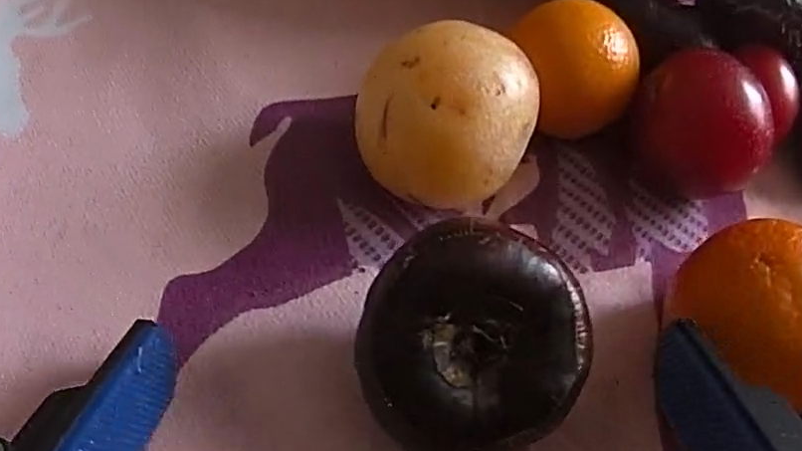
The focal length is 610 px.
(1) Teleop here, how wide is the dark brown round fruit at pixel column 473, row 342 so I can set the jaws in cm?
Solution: 4.1
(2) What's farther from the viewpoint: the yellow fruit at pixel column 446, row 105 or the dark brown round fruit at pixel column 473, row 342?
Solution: yellow fruit
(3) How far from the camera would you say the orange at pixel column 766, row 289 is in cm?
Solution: 10.0
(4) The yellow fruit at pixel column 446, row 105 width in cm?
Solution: 3.8
